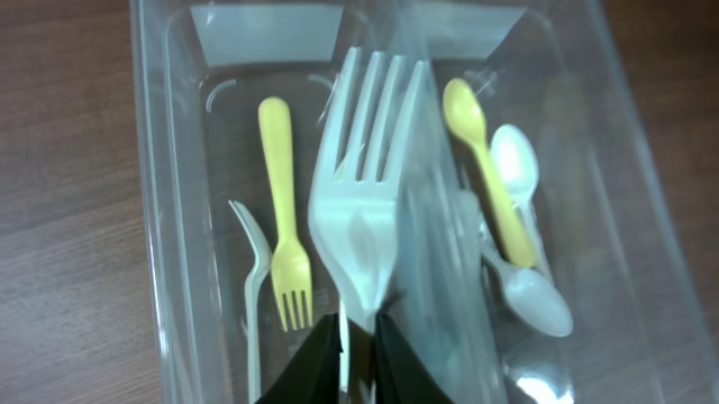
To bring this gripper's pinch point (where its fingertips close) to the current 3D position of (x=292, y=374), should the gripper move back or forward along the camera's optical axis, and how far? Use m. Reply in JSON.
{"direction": "back", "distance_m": 0.032}

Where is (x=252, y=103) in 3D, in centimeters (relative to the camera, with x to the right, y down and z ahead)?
(-8.0, -7.4, 27.1)

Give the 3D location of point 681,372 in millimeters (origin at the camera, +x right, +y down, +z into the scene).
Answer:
(270, 142, 304)

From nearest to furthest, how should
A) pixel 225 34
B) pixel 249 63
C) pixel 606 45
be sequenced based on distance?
pixel 225 34, pixel 249 63, pixel 606 45

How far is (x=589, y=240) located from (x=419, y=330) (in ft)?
0.566

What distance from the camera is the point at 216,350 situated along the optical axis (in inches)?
9.14

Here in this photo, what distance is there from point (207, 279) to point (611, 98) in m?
0.394

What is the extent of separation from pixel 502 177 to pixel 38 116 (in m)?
0.330

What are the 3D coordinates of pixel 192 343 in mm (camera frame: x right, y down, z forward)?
(-106, 90, 230)

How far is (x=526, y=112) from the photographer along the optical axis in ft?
1.065

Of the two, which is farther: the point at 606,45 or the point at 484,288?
the point at 606,45

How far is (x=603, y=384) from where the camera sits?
0.286 meters

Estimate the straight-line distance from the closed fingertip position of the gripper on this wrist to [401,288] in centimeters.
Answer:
17.3

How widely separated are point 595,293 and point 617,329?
0.110 feet

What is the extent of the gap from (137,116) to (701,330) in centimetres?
49.0

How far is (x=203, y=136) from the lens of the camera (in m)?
0.258

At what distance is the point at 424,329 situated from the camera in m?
0.262

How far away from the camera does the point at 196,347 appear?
230mm

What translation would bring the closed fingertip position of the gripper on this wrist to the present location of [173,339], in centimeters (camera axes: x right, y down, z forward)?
(-11.7, 5.2, 13.3)

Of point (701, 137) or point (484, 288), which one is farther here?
point (701, 137)

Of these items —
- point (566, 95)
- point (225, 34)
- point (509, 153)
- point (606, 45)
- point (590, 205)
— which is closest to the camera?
point (225, 34)

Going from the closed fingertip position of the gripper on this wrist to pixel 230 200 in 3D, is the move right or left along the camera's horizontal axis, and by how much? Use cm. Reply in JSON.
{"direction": "left", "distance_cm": 8.9}

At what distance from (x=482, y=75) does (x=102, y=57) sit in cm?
29.6

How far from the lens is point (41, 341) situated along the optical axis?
0.213 meters

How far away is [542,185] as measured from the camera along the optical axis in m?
0.312

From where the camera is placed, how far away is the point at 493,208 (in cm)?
28.2
